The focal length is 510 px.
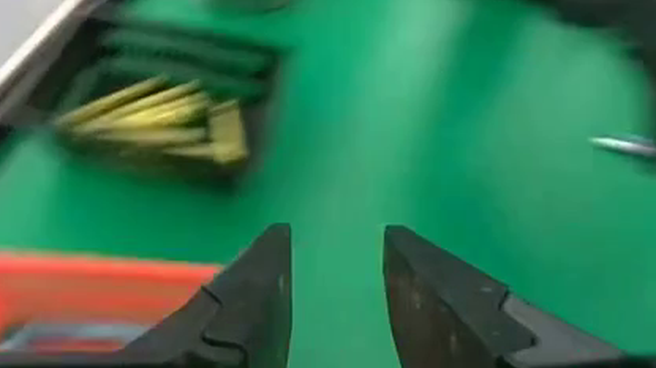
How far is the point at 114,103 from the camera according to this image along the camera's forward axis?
355mm

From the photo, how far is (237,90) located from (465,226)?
7.59 inches

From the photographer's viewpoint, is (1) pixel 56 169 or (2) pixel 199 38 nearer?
(1) pixel 56 169

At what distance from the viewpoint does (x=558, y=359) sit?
0.06 metres

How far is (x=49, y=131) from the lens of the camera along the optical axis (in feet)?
0.99

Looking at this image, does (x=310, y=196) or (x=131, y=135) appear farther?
(x=310, y=196)

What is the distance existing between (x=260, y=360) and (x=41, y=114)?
0.32 metres

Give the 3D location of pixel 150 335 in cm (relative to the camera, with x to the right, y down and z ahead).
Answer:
(-2.2, 1.8, 6.2)

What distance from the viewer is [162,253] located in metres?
0.31

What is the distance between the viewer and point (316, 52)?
44.6 centimetres

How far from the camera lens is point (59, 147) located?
13.50 inches

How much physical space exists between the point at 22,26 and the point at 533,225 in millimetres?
1715

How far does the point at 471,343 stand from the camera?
0.07 m

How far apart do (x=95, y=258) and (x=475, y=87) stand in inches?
13.17

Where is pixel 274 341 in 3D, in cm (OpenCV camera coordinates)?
(-0.8, 2.2, 7.3)

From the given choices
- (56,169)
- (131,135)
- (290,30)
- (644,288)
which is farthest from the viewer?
(290,30)

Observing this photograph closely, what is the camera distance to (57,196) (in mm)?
323

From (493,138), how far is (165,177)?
25.9 centimetres

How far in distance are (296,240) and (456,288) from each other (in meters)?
0.26

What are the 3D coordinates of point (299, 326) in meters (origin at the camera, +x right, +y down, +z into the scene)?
(-0.017, 0.083, 0.305)

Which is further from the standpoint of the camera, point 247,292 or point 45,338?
point 45,338

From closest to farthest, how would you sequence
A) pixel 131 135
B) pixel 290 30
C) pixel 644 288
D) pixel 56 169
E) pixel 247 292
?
1. pixel 247 292
2. pixel 131 135
3. pixel 56 169
4. pixel 644 288
5. pixel 290 30

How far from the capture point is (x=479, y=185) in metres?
0.39
